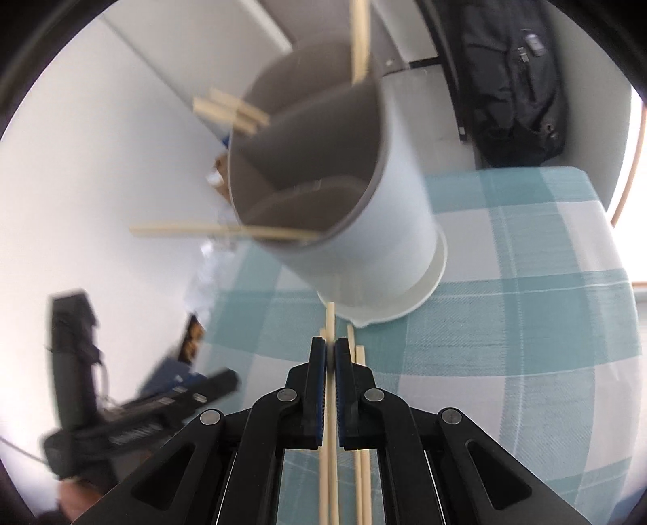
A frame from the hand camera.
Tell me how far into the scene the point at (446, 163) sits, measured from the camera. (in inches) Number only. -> 31.6
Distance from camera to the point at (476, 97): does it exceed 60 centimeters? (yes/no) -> No
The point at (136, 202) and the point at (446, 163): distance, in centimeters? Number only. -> 124.1
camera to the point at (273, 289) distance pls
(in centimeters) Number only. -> 28.0
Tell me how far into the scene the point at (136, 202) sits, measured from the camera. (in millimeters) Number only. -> 748
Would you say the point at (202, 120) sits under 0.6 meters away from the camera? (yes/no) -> No
